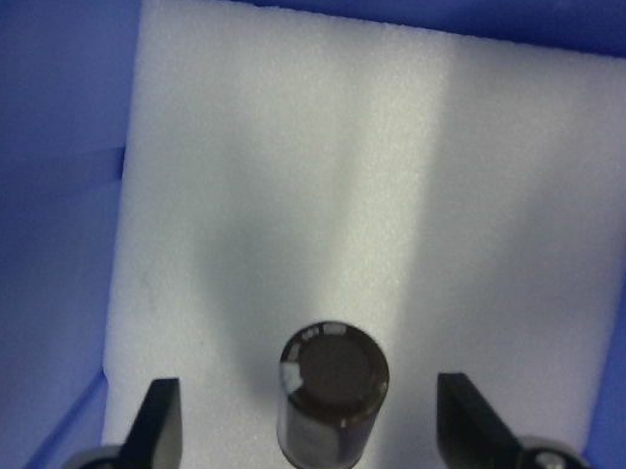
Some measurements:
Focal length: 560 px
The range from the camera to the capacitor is six inches.
